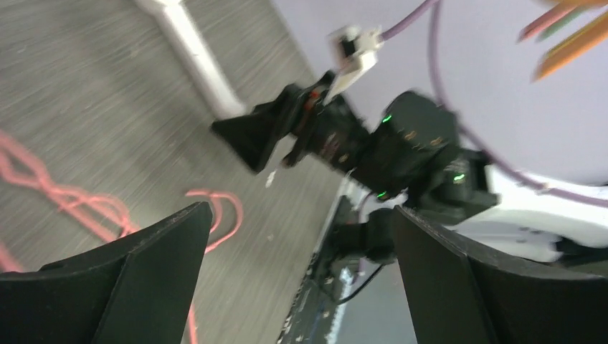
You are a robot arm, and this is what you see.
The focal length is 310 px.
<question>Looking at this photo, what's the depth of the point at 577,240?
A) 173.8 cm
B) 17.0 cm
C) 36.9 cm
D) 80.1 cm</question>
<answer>C</answer>
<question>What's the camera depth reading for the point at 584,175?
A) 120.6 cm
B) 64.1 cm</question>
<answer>B</answer>
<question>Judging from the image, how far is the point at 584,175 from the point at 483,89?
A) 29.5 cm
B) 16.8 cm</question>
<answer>A</answer>
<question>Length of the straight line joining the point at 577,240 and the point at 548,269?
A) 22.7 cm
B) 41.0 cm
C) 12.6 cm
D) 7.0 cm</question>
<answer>B</answer>
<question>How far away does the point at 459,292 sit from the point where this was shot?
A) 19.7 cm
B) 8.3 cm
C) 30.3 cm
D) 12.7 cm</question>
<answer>B</answer>
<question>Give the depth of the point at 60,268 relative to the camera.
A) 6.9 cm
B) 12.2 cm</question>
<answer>A</answer>
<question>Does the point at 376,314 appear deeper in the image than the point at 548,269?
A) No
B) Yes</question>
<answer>B</answer>
